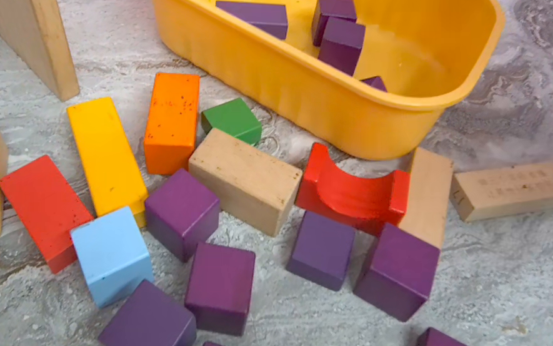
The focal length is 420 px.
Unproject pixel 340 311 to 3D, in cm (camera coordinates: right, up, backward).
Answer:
(3.2, -6.7, -23.1)

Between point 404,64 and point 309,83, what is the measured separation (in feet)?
0.447

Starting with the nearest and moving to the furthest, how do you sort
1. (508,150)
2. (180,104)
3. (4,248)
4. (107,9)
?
(4,248), (180,104), (508,150), (107,9)

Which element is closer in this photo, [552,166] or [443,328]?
[443,328]

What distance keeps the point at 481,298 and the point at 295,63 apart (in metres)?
0.159

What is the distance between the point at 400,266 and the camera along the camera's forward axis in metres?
0.217

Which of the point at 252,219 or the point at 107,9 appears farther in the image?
the point at 107,9

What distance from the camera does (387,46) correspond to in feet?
1.196

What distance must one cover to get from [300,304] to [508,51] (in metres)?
0.299

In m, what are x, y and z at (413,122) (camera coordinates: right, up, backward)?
(0.077, 0.028, -0.248)

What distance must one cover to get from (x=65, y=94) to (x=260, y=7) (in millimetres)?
169

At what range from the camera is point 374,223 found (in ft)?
0.822

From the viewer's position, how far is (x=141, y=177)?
239 millimetres

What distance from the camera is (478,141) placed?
1.042 ft

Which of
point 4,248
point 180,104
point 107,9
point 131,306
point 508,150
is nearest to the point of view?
point 131,306

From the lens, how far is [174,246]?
0.221 m

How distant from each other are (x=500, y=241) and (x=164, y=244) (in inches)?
7.86

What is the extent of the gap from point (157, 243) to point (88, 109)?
0.098 m

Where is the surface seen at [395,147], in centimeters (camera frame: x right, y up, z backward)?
(7.2, 1.6, -26.8)

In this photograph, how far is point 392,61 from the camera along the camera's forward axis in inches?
13.97

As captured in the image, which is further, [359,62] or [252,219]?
[359,62]

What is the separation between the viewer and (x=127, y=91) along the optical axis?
29.6cm

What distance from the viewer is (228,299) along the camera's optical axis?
0.637 feet
